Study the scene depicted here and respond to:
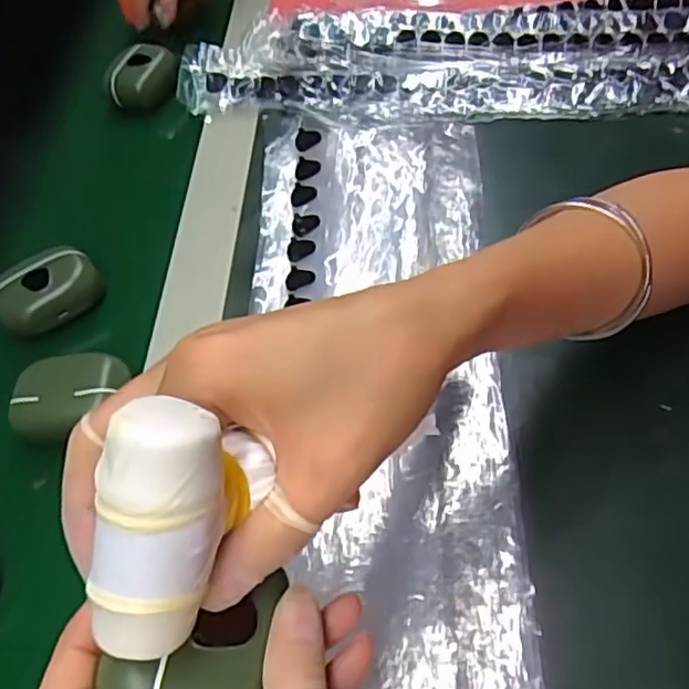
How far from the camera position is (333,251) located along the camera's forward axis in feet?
1.345

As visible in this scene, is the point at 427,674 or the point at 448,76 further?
the point at 448,76

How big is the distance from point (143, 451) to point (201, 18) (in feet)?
1.914

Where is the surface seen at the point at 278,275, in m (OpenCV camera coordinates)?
(-0.037, -0.040, 0.407)

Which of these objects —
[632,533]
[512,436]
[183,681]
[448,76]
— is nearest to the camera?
[183,681]

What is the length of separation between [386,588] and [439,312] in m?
0.150

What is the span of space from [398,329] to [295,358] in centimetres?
3.0

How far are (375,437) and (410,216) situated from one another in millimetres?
253

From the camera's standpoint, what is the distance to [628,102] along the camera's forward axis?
452mm

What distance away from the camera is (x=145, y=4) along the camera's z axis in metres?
0.585

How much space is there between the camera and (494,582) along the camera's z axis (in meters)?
0.289

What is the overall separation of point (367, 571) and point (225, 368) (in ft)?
0.504

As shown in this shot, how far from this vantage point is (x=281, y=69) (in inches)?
20.46

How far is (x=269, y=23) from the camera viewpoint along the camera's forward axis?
53.9 cm

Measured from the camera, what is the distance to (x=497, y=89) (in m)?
0.478

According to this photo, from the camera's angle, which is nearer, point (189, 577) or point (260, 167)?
point (189, 577)

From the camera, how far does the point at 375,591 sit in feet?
0.963

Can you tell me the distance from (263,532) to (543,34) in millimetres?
443

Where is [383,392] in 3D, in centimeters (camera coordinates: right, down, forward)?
(1.1, 1.3, 18.7)

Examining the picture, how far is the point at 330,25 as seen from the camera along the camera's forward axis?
51.8 centimetres

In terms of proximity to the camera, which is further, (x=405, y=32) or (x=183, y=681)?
(x=405, y=32)

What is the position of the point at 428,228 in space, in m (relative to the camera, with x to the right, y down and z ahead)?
(0.052, -0.070, 0.413)

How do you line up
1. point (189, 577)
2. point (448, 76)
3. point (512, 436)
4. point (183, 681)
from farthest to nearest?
point (448, 76) > point (512, 436) > point (183, 681) > point (189, 577)
